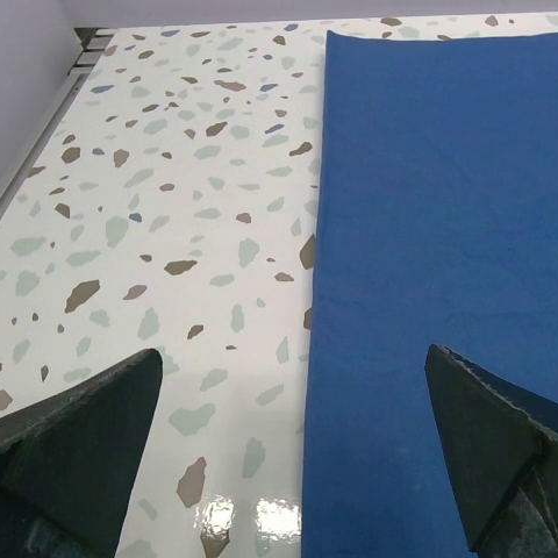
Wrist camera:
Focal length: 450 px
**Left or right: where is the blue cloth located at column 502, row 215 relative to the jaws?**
right

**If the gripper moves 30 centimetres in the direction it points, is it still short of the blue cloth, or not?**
no

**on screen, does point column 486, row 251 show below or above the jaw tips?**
above

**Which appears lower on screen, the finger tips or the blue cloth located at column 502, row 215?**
the finger tips

